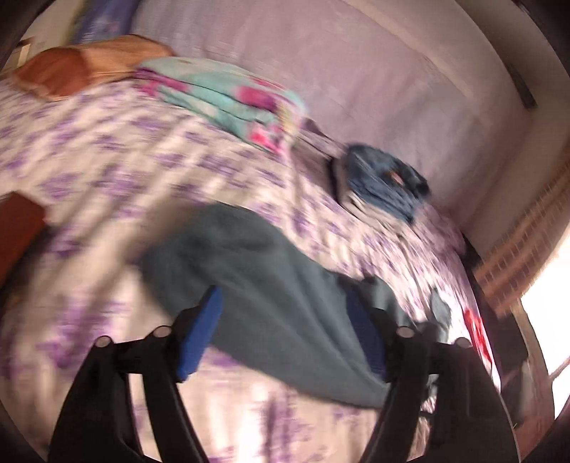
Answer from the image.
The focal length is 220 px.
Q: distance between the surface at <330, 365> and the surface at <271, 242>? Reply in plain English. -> In the real scene, the surface at <330, 365> and the surface at <271, 242> are separated by 135 millimeters, point to point.
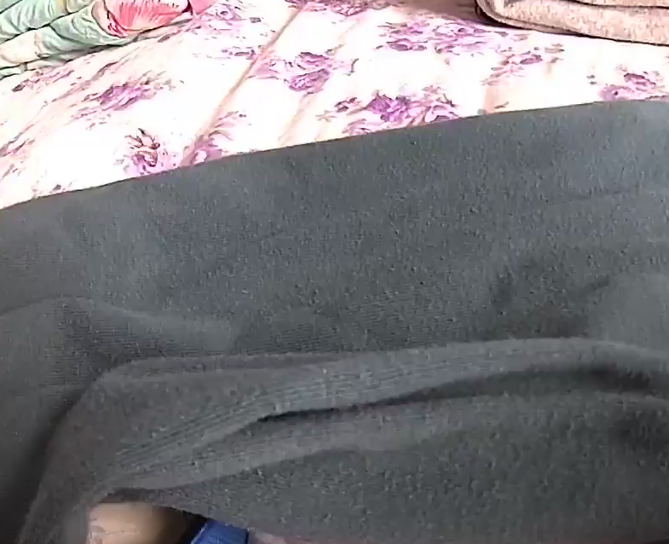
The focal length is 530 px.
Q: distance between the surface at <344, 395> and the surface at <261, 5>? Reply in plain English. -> In the real scene, the surface at <344, 395> and the surface at <261, 5> are separated by 339 millimeters, point to point.
